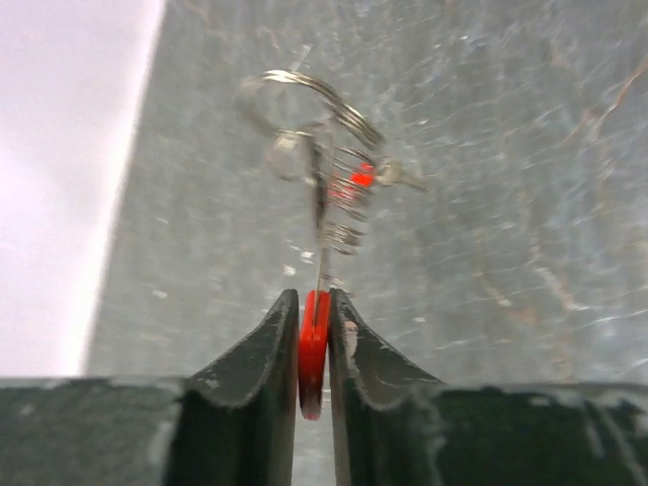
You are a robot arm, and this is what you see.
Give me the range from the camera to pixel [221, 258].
489 millimetres

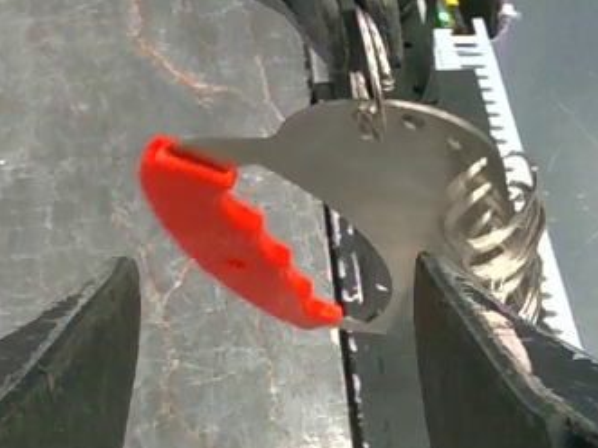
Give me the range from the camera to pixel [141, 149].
480 millimetres

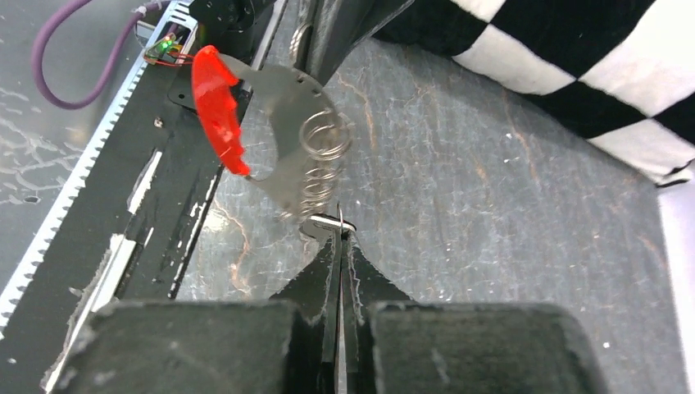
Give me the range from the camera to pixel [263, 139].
420 millimetres

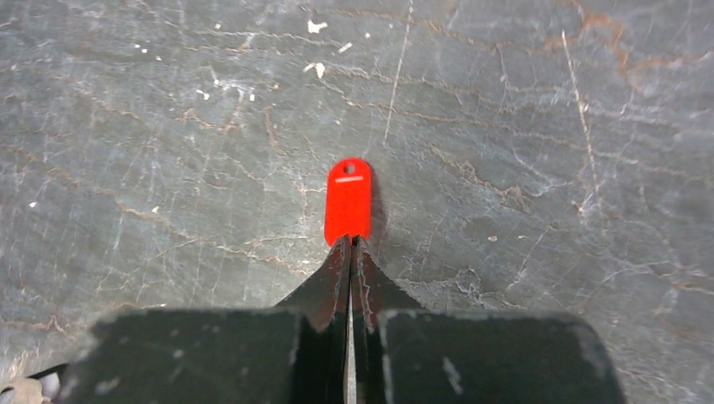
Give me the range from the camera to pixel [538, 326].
32 millimetres

